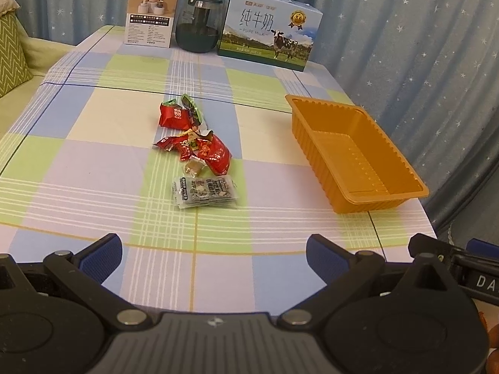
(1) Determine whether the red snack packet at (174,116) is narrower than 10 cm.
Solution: yes
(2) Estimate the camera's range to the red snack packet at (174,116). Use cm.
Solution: roughly 47.0 cm
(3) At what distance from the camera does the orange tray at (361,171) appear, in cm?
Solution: roughly 51.2 cm
